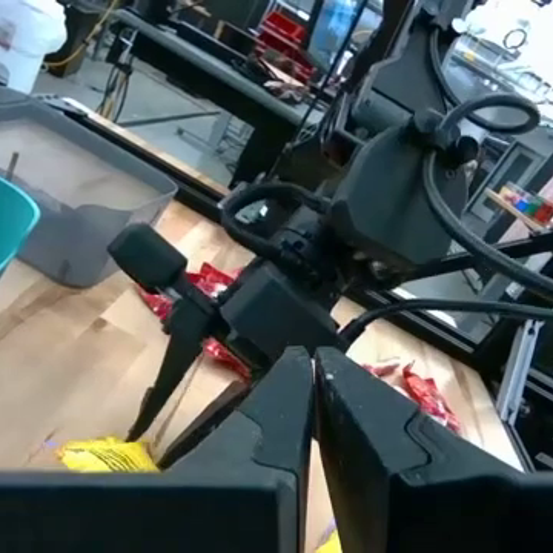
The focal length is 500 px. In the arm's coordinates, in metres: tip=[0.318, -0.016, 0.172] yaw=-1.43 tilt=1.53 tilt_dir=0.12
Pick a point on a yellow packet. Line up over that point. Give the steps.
Yellow packet: pixel (108, 453)
Where the gripper would land: below the image
Offset right in the image ≈ -0.022 m
Offset up in the image ≈ 0.105 m
Image right, in the arm's axes = (cos(yaw), sin(yaw)) = (cos(-1.43), sin(-1.43)) = (0.140, -0.990)
Image up, in the arm's axes = (-sin(yaw), cos(yaw)) = (0.990, 0.140)
Move = offset right · image right + offset up · image up = -0.022 · (0.140, -0.990) + 0.105 · (0.990, 0.140) = (0.101, 0.036) m
Target = tip + move = (0.318, -0.016) + (0.101, 0.036) = (0.419, 0.020) m
Length of the move = √(0.101² + 0.036²) = 0.107 m
Lined up before moving (within 0.02 m)? 0.107 ≥ 0.02, so no
